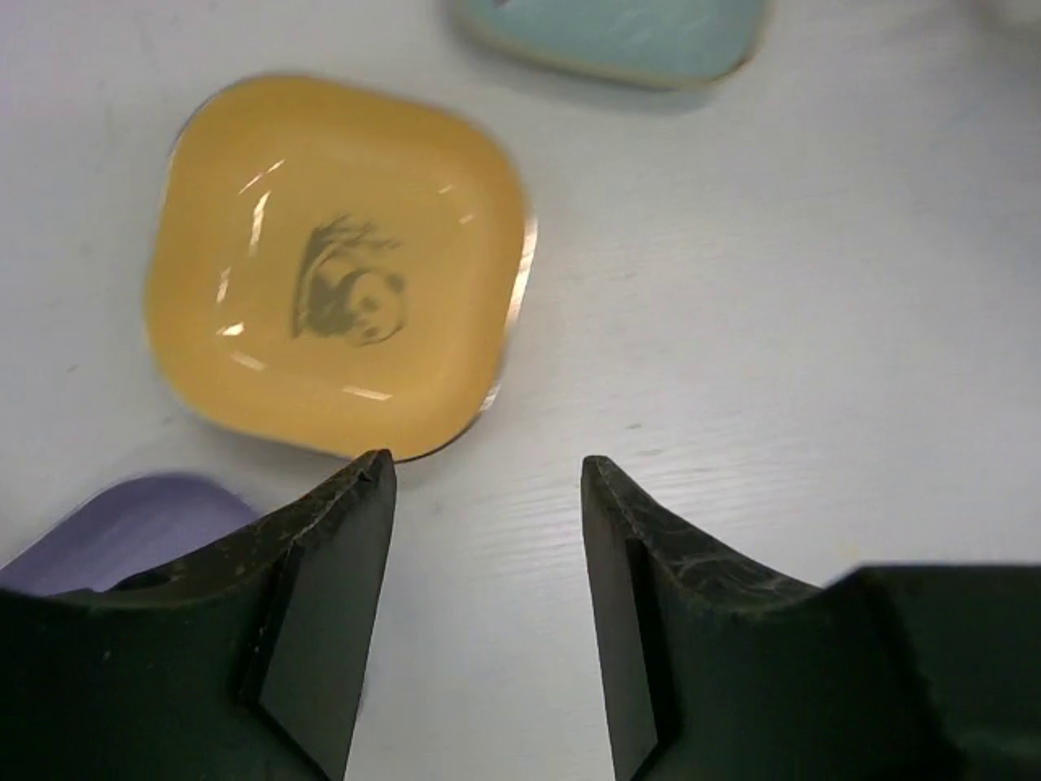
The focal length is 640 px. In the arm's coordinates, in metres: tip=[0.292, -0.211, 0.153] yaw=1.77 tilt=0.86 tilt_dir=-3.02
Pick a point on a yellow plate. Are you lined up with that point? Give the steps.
Yellow plate: pixel (345, 243)
Spot straight below the gripper: (472, 430)
Error right in the image: about -0.055 m
Error up in the image: about 0.080 m
Image right, in the arm's axes = (cos(yaw), sin(yaw)) = (cos(1.77), sin(1.77)) = (-0.198, 0.980)
Image up, in the arm's axes = (-sin(yaw), cos(yaw)) = (-0.980, -0.198)
Move = error right * image right + error up * image up = -0.055 * (-0.198, 0.980) + 0.080 * (-0.980, -0.198) = (-0.068, -0.070) m
Target = tip + move = (0.292, -0.211) + (-0.068, -0.070) = (0.224, -0.281) m
Length of the move = sqrt((-0.068)^2 + (-0.070)^2) = 0.098 m
Lined up (within 0.02 m)? 0.098 >= 0.02, so no
